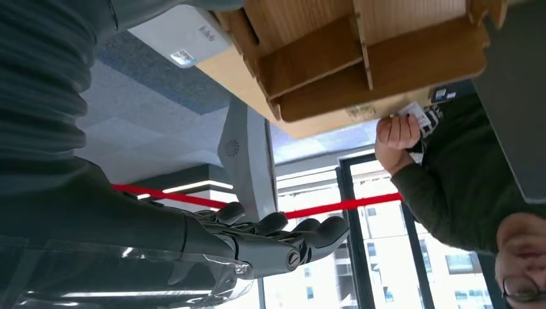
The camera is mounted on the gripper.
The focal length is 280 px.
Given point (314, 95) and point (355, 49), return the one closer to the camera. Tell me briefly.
Looking at point (314, 95) and point (355, 49), the camera sits closer to point (355, 49).
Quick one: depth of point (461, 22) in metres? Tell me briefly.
Point (461, 22) has a depth from the camera of 0.266 meters.
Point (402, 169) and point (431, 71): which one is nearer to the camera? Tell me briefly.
Measured from the camera, the closer of point (402, 169) and point (431, 71) is point (431, 71).
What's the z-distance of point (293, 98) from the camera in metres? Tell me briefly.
Seen from the camera, point (293, 98) lies at a depth of 0.312 meters.
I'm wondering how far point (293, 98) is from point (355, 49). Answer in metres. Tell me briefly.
The real-world distance between point (355, 49) and point (293, 98) is approximately 0.085 meters.
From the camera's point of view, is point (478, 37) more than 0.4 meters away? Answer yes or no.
No.
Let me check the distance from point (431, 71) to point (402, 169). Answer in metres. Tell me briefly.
A straight line from point (431, 71) to point (402, 169) would be 0.544 meters long.
